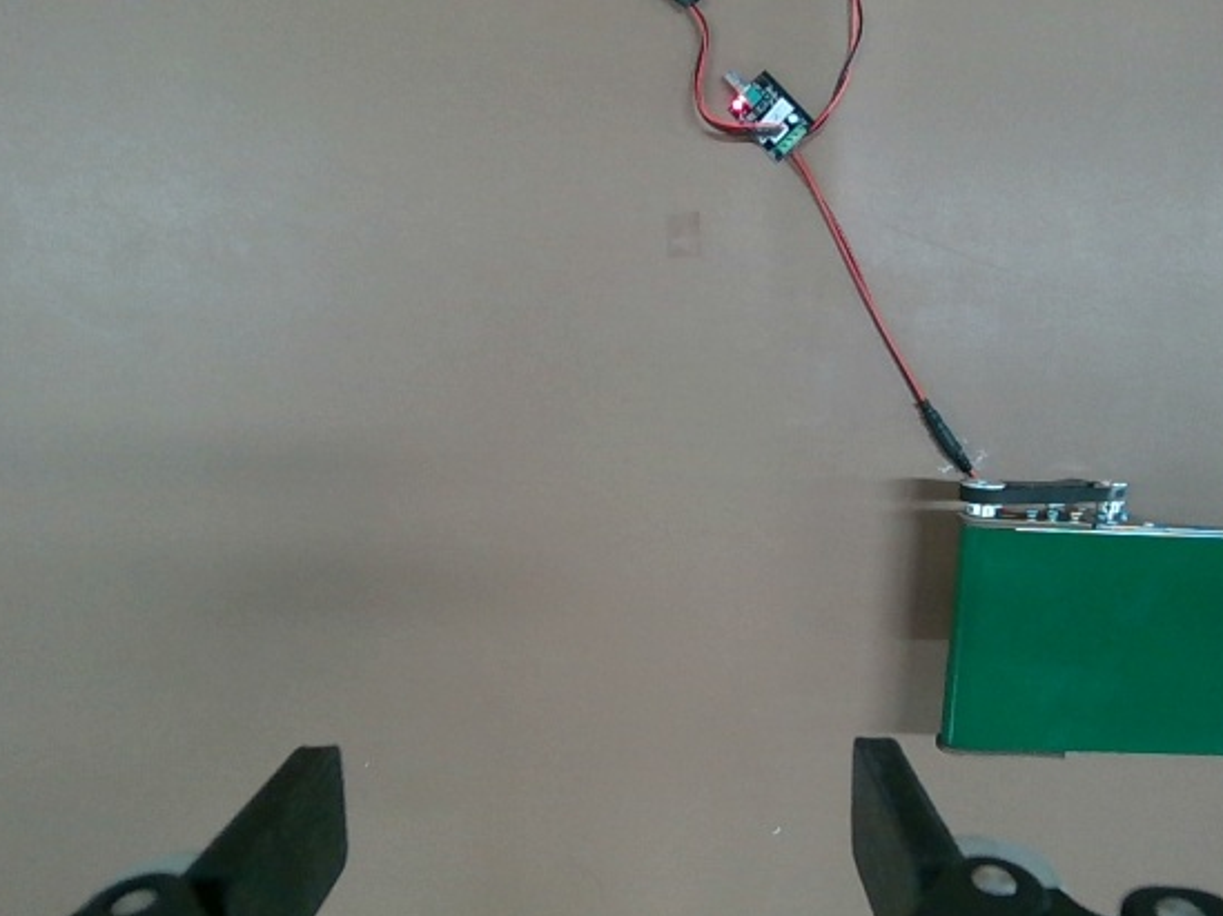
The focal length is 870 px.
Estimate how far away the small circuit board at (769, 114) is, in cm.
57.4
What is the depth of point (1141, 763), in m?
0.641
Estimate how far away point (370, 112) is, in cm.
56.4
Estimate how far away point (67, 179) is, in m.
0.562
